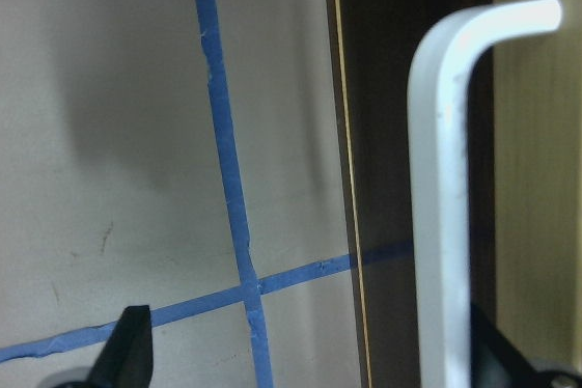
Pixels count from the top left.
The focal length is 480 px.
Q1. Which side of the fingers is the white bent handle on, and how far over? (in mm) Roughly is fine.
A1. 36 to the right

